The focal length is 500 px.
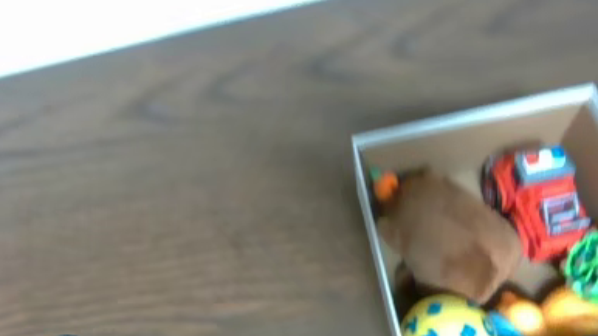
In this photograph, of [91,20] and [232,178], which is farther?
[91,20]

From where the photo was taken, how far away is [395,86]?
1.702 ft

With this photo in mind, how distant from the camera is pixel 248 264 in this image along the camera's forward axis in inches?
17.75

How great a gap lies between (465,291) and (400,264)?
0.09 meters

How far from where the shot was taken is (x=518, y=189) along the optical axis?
38.4cm

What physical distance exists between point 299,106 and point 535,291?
0.28m

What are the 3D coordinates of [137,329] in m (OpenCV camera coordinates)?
(-0.141, 0.141, 0.438)

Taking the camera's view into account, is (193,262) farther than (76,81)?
No

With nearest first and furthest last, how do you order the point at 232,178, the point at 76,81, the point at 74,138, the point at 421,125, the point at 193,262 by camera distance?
the point at 421,125
the point at 193,262
the point at 232,178
the point at 74,138
the point at 76,81

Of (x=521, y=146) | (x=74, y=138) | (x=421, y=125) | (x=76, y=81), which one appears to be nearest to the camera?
(x=421, y=125)

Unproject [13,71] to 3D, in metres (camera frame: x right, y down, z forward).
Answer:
(-0.339, -0.113, 0.613)

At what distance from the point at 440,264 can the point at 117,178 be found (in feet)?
1.10

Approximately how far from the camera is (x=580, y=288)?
13.24 inches

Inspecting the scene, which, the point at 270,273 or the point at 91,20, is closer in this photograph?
the point at 270,273

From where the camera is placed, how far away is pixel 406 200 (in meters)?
0.38

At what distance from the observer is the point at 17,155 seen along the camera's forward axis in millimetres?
550

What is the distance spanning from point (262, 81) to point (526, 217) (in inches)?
11.91

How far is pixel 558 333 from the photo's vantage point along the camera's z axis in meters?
0.35

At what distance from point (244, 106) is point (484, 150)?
24.8cm

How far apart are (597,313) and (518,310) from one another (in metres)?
0.05

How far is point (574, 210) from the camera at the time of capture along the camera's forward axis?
0.36 m

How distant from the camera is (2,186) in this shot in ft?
1.75

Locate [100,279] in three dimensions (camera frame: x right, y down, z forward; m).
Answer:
(-0.183, 0.103, 0.466)
